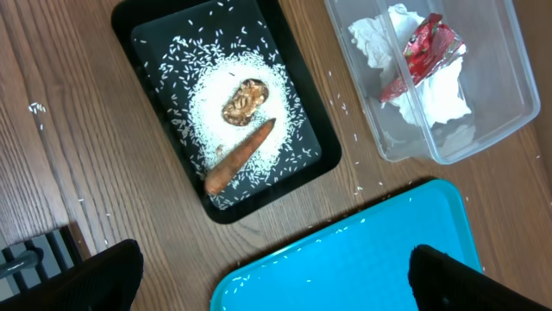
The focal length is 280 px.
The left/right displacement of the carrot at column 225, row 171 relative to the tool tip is 2.4in left.
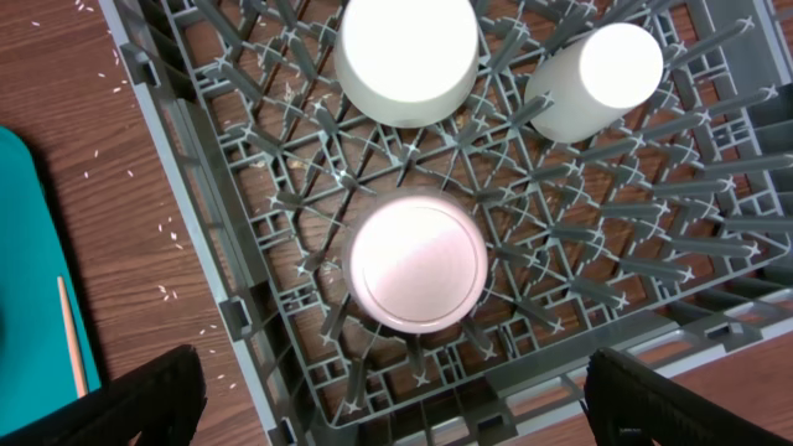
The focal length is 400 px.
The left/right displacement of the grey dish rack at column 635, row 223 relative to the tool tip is 8.8in right.
